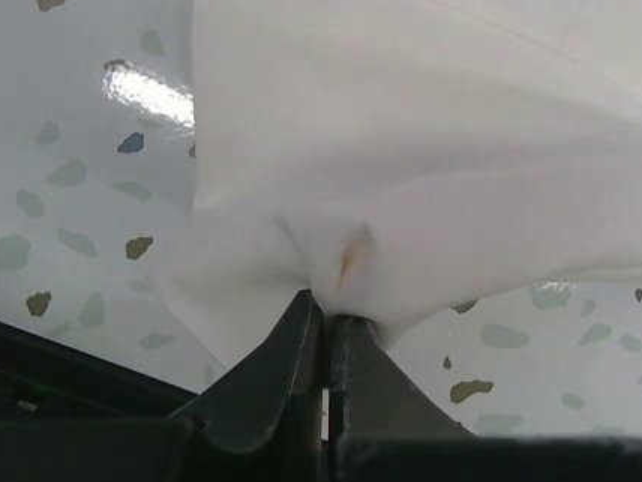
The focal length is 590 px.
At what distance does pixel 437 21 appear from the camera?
0.194m

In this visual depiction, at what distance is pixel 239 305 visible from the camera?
233 mm

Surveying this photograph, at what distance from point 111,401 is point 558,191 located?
7.84 inches

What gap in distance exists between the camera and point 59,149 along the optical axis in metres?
0.221

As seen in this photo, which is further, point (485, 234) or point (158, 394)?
point (158, 394)

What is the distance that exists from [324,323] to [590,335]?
0.555ft

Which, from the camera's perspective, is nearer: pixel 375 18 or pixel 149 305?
pixel 375 18

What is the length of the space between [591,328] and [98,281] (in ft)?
0.670

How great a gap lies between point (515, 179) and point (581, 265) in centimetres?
4.4

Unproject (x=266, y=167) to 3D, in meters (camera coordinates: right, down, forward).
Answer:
(-0.020, -0.027, 0.215)

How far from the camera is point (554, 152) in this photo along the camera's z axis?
8.11 inches

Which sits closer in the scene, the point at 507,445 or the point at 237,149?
the point at 507,445

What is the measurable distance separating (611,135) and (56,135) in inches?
8.00

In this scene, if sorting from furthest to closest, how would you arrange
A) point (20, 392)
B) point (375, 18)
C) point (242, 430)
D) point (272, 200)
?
point (20, 392)
point (272, 200)
point (375, 18)
point (242, 430)

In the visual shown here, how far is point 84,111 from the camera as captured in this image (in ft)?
0.709

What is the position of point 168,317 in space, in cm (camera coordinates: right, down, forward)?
(-6.1, 3.1, 24.5)

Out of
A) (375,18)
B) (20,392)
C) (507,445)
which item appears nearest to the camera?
(507,445)

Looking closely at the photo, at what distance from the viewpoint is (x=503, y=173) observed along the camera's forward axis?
0.207m

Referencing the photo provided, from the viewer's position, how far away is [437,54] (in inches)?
7.75

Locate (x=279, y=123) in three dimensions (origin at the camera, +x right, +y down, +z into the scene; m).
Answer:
(-0.015, -0.042, 0.210)

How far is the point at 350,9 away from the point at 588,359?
6.91 inches

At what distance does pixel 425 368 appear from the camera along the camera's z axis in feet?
0.822

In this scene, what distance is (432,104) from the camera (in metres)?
0.201
